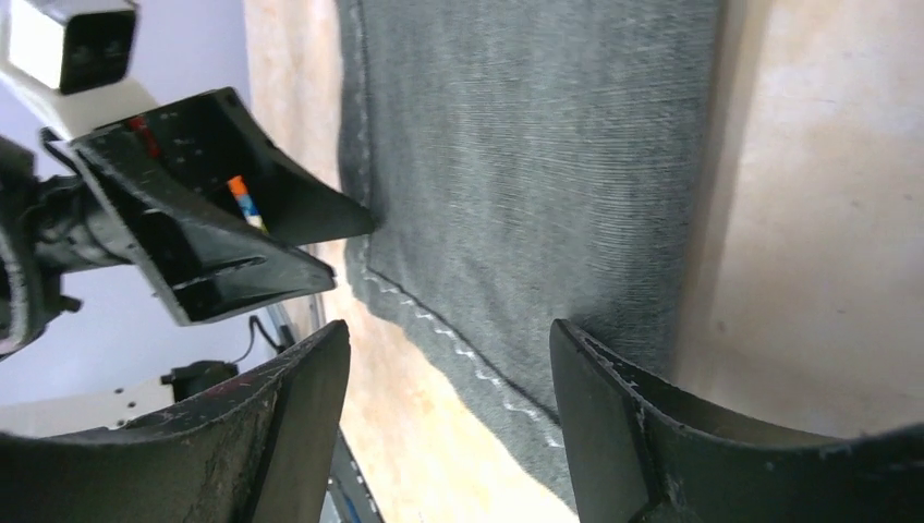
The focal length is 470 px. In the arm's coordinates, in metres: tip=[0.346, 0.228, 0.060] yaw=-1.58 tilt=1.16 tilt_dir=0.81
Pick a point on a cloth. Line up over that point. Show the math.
Cloth: pixel (524, 124)
Where the gripper would land: (541, 312)
Error right in the image ≈ -0.012 m
Error up in the image ≈ 0.065 m
Image right, in the arm's axes = (cos(yaw), sin(yaw)) = (cos(-1.58), sin(-1.58)) = (-0.009, -1.000)
Image up, in the arm's axes = (-sin(yaw), cos(yaw)) = (1.000, -0.009)
Move = error right × image right + error up × image up = -0.012 × (-0.009, -1.000) + 0.065 × (1.000, -0.009) = (0.065, 0.011) m
New position = tip + move = (0.346, 0.228) + (0.065, 0.011) = (0.411, 0.239) m
Length of the move = √(0.065² + 0.011²) = 0.066 m
Lined up before moving (within 0.02 m)? 0.066 ≥ 0.02, so no
